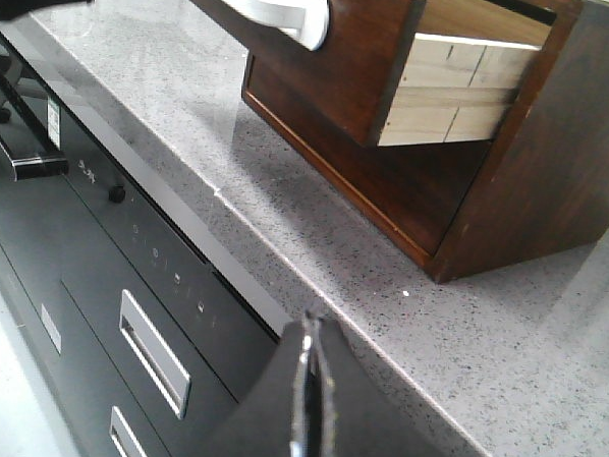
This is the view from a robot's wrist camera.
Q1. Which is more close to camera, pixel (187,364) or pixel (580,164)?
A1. pixel (580,164)

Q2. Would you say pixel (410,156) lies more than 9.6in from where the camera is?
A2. yep

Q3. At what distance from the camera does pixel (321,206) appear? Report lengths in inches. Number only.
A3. 17.0

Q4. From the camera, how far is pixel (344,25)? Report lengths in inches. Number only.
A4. 10.6

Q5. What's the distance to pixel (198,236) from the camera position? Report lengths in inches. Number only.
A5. 18.1

